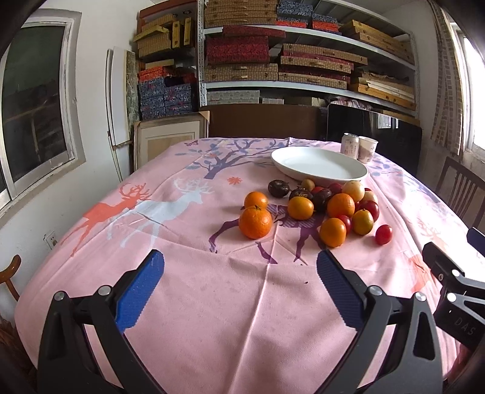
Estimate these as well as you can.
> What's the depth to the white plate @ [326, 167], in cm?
46.9 cm
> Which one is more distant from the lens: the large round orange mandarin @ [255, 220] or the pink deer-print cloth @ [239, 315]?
the large round orange mandarin
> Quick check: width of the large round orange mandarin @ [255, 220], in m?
0.044 m
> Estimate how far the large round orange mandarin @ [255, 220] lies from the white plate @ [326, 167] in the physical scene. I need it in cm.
34.0 cm
